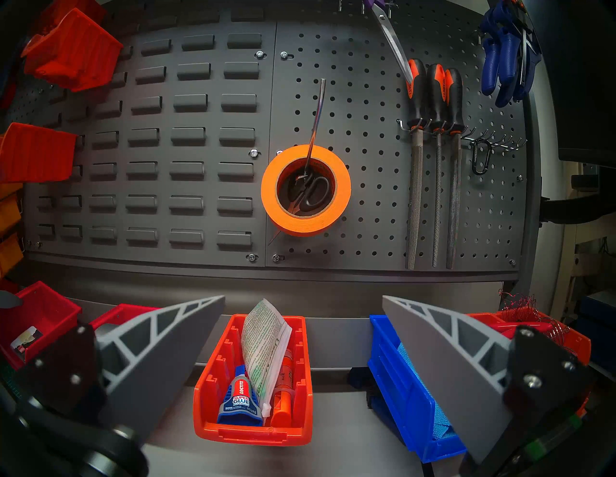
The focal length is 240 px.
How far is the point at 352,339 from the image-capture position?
0.34 meters

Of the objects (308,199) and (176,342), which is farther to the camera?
(308,199)

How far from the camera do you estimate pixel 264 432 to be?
7.07 inches

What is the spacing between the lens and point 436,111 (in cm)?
30.8

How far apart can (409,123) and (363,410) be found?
1.473 feet

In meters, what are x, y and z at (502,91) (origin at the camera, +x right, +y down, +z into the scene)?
(0.271, -0.200, 0.257)

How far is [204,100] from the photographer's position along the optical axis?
1.039 feet

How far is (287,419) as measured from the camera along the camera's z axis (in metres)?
0.20

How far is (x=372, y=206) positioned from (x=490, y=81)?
0.770ft

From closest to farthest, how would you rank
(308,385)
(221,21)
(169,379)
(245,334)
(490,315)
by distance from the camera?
(169,379) → (308,385) → (245,334) → (221,21) → (490,315)

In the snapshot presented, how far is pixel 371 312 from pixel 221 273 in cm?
30.7

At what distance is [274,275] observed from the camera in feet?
1.17

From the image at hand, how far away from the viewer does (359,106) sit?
0.33m

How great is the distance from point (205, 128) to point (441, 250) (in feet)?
1.33

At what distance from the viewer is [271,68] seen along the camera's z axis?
317 mm

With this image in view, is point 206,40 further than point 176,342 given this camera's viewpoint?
Yes

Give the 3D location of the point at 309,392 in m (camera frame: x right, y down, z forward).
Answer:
(0.004, 0.138, 0.195)

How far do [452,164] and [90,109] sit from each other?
59.1cm

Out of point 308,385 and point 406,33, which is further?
point 406,33

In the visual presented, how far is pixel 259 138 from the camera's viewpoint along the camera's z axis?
329mm

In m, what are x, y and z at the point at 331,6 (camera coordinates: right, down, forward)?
(0.044, -0.366, 0.309)

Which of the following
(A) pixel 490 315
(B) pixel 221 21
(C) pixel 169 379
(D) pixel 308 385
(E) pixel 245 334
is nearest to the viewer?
(C) pixel 169 379

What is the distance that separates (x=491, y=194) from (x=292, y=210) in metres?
0.34
